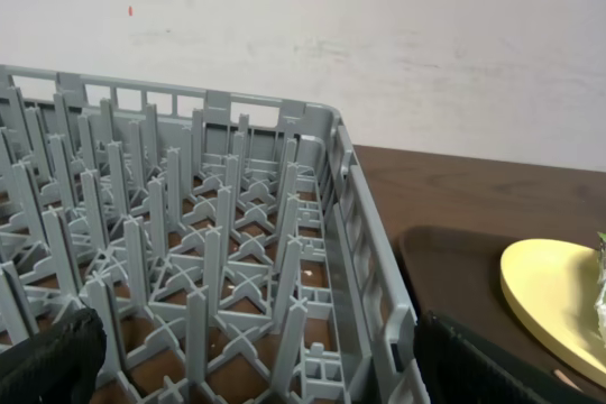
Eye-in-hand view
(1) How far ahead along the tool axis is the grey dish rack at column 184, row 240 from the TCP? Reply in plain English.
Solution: Projected onto the approach axis, the distance from the fingertips to the grey dish rack at column 184, row 240 comes to 8.5 inches.
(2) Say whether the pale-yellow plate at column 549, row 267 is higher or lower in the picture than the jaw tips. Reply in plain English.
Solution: In the picture, the pale-yellow plate at column 549, row 267 appears higher than the jaw tips.
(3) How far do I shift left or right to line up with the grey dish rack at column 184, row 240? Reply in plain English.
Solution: Lining my fingers up with the grey dish rack at column 184, row 240 takes a sideways move of 2.6 inches left.
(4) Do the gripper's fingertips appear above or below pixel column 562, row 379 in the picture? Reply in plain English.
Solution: The gripper's fingertips appear above pixel column 562, row 379 in the picture.
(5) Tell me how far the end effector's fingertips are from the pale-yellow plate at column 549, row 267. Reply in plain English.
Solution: The pale-yellow plate at column 549, row 267 is located 16.2 inches from the end effector's fingertips.
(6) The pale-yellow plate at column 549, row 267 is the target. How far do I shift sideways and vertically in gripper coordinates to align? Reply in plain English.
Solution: The sideways and vertical offset from the gripper's axis to the pale-yellow plate at column 549, row 267 is 11.9 inches right and 6.0 inches down.
